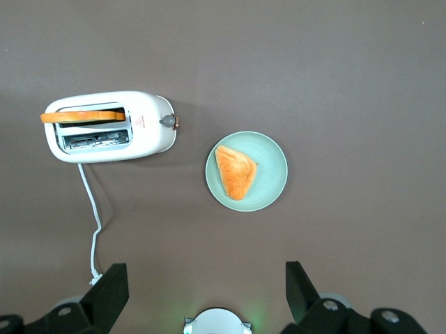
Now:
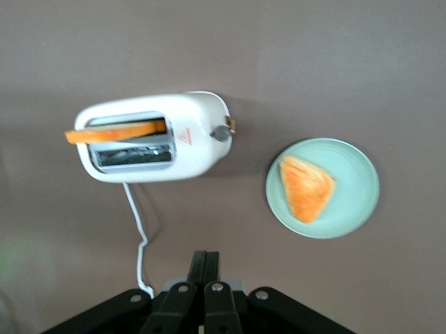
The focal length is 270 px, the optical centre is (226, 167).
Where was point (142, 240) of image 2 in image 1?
[97, 227]
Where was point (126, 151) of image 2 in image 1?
[89, 135]
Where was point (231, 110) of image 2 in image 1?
[175, 111]
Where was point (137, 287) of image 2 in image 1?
[89, 275]
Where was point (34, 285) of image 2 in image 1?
out of view
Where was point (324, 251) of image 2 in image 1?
[253, 224]
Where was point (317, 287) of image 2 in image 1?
[249, 256]
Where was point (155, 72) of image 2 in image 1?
[113, 79]
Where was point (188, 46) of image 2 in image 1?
[141, 60]
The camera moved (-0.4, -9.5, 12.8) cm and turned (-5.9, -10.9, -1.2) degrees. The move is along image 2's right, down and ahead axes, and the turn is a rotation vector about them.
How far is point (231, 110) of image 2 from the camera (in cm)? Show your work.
In image 1: (175, 111)
Lens distortion: small
Corrected for the turn = (175, 111) rotated by (5.9, 10.9, 1.2) degrees = (228, 82)
Shift in y = 82 − 110 = -28 px
Pixels from centre = 82 − 167 = -85 px
Depth = (focal length × move down − pixels from centre × move ahead) ÷ shift = (270 × (-9.5) − (-85) × 12.8) ÷ (-28) = (-2565 − (-1088)) ÷ (-28) = -1477 ÷ (-28) = 52.8 cm
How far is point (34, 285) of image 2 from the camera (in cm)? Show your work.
In image 1: out of view, so can't triangulate
Depth by eye ≈ 76.5 cm
